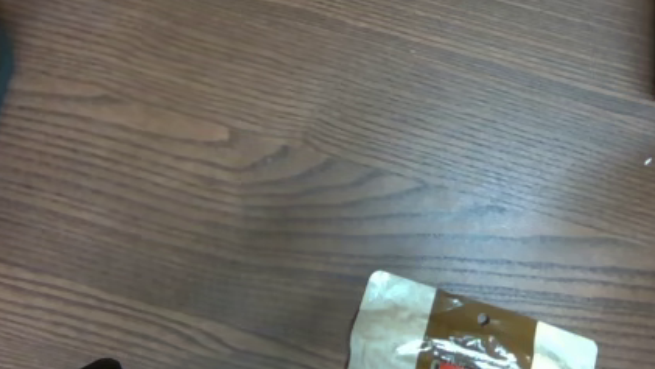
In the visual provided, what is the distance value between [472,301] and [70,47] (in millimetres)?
314

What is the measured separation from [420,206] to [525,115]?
0.092 metres

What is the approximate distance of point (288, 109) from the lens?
0.343 meters

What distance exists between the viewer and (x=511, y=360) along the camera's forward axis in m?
0.294

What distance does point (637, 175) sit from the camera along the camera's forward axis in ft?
1.026

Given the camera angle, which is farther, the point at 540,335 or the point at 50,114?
the point at 50,114

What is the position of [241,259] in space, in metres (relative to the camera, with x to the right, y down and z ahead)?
(-0.054, 0.049, 0.337)

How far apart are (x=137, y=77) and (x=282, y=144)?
10.6 cm

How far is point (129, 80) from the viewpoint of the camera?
35.7 centimetres

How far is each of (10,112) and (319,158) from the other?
0.680 ft

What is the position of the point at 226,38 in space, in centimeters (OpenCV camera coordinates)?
(-6.5, -9.7, 35.2)

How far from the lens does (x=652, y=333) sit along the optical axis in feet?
0.991

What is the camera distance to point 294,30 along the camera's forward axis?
0.348 meters

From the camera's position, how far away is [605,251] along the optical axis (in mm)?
310

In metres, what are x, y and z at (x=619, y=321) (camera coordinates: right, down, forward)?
(0.192, 0.090, 0.305)

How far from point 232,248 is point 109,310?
0.293 ft

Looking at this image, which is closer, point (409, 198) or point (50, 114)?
point (409, 198)

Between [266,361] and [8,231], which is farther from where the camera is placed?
[8,231]

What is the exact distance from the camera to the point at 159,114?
35.2cm

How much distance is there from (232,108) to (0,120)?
0.154 metres

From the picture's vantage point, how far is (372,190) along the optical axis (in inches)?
13.05
